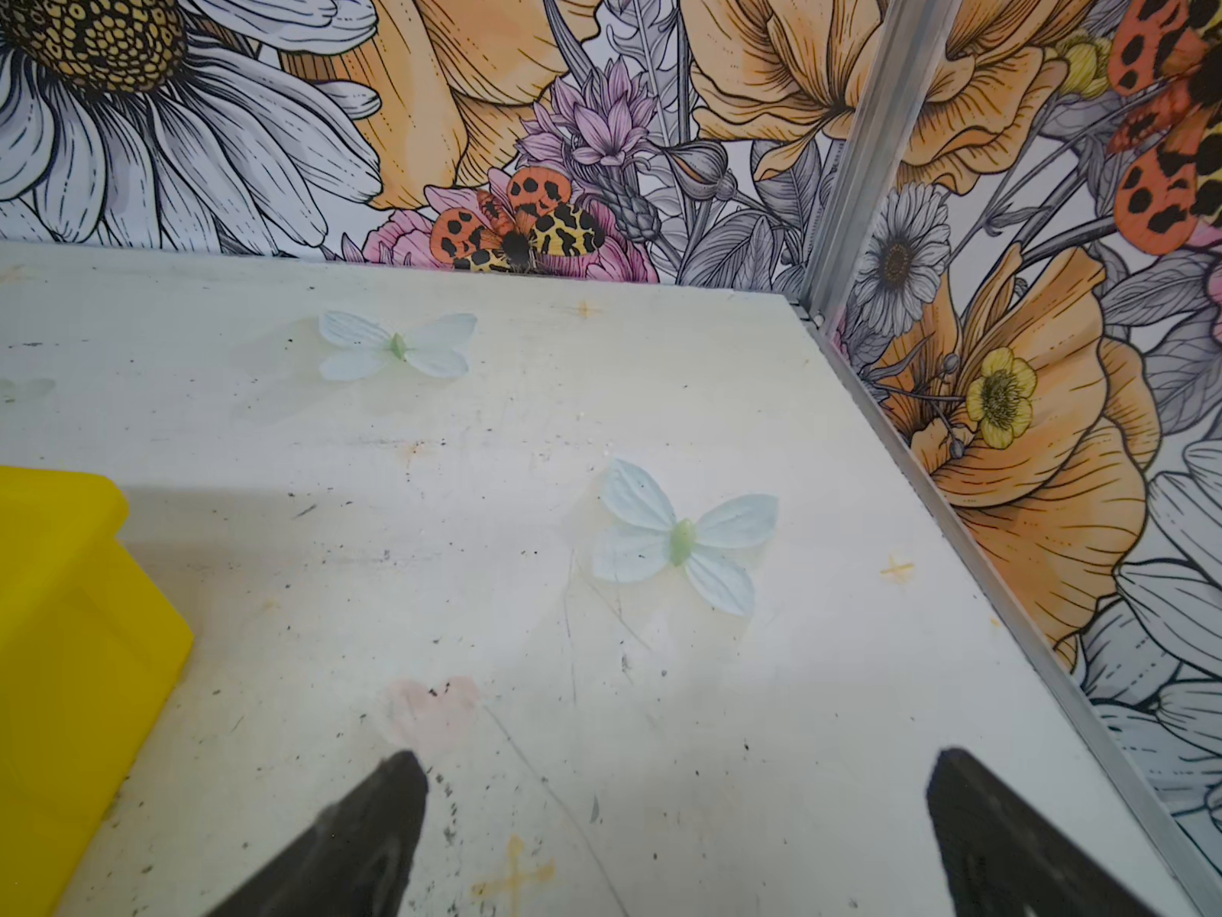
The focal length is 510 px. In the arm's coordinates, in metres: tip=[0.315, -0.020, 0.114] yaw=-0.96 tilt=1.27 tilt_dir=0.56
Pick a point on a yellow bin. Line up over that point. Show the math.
Yellow bin: at (74, 638)
Going straight down, the gripper lands at: (624, 895)
Gap right in the image ≈ -0.165 m
Gap up in the image ≈ 0.045 m
Image right, in the arm's axes = (cos(yaw), sin(yaw)) = (cos(-0.96), sin(-0.96)) = (0.574, -0.819)
Image up, in the arm's axes = (-sin(yaw), cos(yaw)) = (0.819, 0.574)
Move = gap right × image right + gap up × image up = -0.165 × (0.574, -0.819) + 0.045 × (0.819, 0.574) = (-0.058, 0.161) m
New position = tip + move = (0.315, -0.020) + (-0.058, 0.161) = (0.257, 0.141) m
Length of the move = √((-0.058)² + 0.161²) = 0.171 m
Lined up to begin with (within 0.02 m)? 0.171 ≥ 0.02, so no
